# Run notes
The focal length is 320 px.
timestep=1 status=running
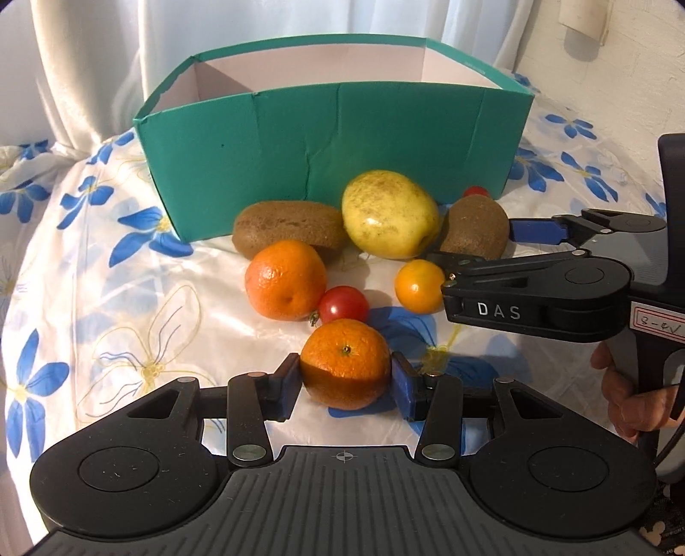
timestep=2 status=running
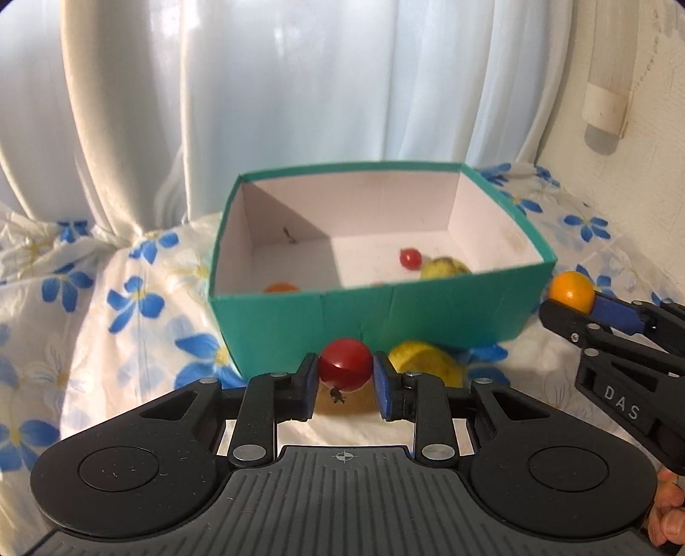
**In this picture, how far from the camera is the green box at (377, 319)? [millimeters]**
232 mm.

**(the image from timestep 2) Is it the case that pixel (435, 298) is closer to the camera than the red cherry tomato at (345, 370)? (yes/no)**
No.

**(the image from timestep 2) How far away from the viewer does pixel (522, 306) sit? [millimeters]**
263 mm.

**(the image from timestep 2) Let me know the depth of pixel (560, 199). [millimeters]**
531 mm.

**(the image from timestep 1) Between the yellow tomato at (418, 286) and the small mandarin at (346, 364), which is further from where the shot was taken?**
The yellow tomato.

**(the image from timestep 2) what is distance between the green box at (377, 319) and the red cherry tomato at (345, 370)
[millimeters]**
103 mm.

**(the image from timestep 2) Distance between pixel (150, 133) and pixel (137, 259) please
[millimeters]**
180 mm.

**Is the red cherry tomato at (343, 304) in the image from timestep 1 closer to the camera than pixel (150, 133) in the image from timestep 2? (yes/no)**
Yes.

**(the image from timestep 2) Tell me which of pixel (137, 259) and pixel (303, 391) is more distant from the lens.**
Pixel (137, 259).

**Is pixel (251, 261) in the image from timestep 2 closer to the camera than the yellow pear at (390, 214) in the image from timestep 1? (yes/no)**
No.

